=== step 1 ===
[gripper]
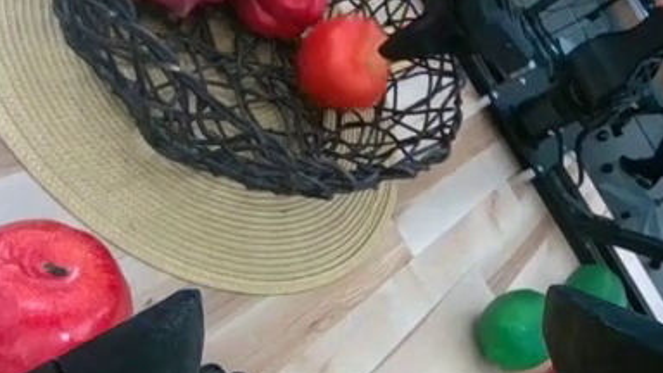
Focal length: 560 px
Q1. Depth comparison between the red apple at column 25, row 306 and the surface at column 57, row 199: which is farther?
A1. the surface at column 57, row 199

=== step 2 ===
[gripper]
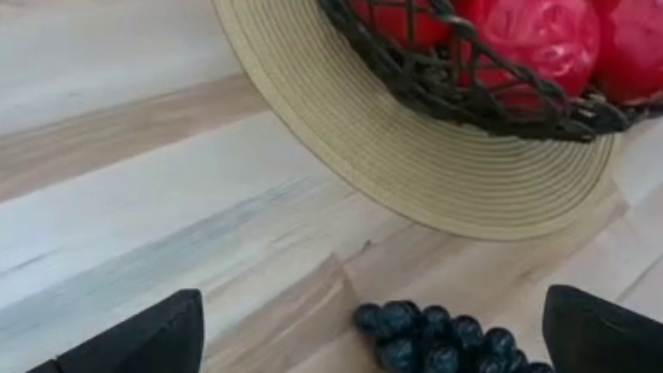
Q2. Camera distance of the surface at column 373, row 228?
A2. approximately 335 mm

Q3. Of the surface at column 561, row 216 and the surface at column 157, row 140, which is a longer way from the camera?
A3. the surface at column 561, row 216

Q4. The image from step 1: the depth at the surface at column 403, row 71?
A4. approximately 491 mm

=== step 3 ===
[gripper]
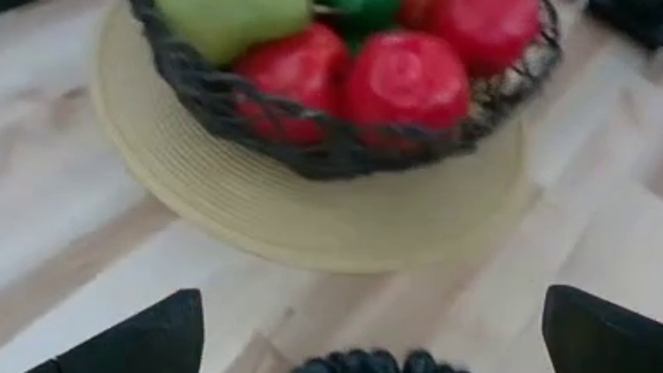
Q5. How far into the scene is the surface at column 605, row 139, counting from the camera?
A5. approximately 535 mm

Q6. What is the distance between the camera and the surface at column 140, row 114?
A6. approximately 410 mm

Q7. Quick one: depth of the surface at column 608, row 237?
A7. approximately 459 mm

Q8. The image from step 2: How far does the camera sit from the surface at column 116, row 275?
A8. approximately 260 mm

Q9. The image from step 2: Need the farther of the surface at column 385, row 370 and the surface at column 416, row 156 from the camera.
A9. the surface at column 416, row 156

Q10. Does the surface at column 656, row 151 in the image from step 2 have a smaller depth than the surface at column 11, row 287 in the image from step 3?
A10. no

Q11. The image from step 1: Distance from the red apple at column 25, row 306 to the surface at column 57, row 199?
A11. approximately 116 mm

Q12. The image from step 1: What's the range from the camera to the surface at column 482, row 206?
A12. approximately 621 mm

